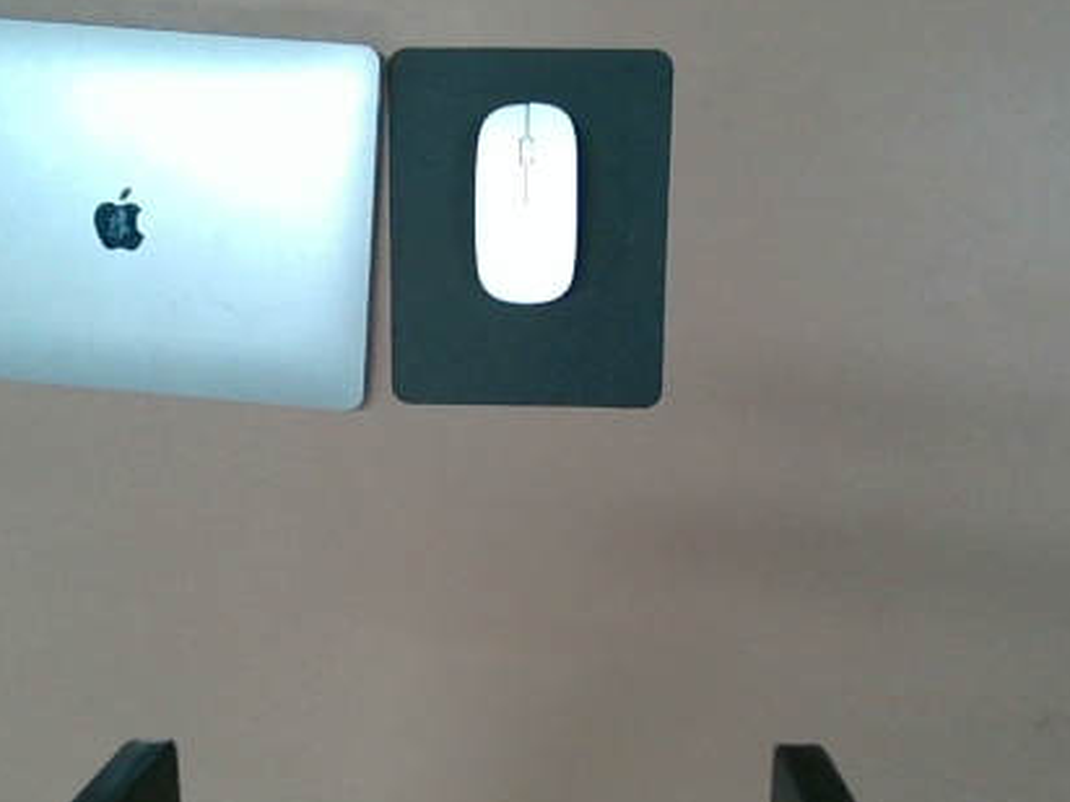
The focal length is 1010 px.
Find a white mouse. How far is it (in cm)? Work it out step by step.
Location: (525, 138)
Endpoints: (527, 105), (527, 302)
Size in pixels = 302 − 105 = 197 px
Actual size ≈ 11.2 cm
Distance from the camera = focal length × actual size ÷ size in pixels = 1010 × 11.2 ÷ 197 = 57.4 cm
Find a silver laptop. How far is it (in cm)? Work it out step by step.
Location: (118, 208)
Endpoints: (100, 385), (126, 31)
Size in pixels = √((126 − 100)² + (385 − 31)²) = 355 px
Actual size ≈ 20.8 cm
Distance from the camera = focal length × actual size ÷ size in pixels = 1010 × 20.8 ÷ 355 = 59.2 cm
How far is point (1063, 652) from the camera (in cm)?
63.5
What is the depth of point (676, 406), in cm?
61.1
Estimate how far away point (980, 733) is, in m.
0.65
